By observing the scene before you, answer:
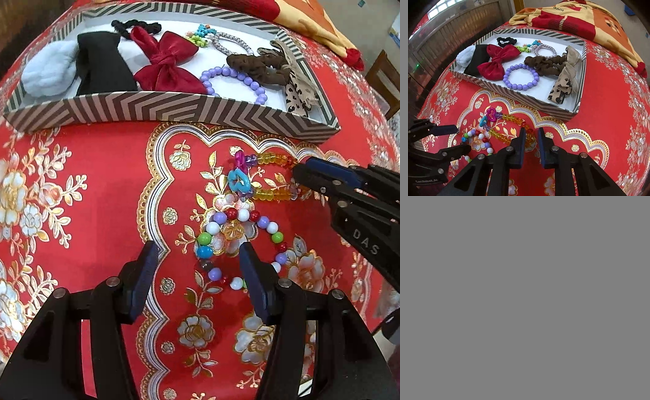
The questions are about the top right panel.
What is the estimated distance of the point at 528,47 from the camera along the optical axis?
0.204m

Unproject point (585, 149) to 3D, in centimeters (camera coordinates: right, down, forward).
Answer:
(8.3, 6.5, 11.1)

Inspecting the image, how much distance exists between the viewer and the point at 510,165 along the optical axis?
2.53 inches

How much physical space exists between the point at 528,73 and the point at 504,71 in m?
0.049

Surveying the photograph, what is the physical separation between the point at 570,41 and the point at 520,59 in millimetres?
157

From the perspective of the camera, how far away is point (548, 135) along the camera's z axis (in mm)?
127

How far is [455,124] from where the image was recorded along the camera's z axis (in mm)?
148

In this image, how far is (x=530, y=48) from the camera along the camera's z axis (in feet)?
0.654

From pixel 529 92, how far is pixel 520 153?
4.07 inches

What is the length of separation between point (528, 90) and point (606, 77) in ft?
0.641

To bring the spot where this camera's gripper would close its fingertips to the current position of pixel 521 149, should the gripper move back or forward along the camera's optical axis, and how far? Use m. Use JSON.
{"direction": "back", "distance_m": 0.047}

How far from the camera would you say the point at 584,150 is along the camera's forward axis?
4.37 inches

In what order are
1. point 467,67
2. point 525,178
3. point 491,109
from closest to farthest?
point 525,178
point 491,109
point 467,67

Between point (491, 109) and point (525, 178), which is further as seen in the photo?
point (491, 109)

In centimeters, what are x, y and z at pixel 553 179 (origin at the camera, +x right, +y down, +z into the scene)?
(3.4, 10.4, 9.9)

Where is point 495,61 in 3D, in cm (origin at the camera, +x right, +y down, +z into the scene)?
(-7.4, -9.8, 17.7)

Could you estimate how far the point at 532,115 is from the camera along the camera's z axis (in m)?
0.141

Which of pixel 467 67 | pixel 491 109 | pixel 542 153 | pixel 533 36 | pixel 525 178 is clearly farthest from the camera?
pixel 533 36

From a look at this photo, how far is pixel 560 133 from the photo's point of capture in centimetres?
12.7

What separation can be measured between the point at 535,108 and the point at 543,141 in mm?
60

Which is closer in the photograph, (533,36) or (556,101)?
(556,101)

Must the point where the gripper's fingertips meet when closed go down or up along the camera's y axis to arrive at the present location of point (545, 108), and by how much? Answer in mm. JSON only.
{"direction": "up", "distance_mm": 35}

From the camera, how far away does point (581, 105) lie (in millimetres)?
141

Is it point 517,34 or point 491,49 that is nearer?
point 491,49

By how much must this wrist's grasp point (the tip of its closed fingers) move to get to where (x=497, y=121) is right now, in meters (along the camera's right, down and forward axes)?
(-0.053, -0.012, 0.013)

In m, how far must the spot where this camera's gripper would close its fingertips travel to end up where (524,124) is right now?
0.015

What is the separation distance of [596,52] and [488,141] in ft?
1.232
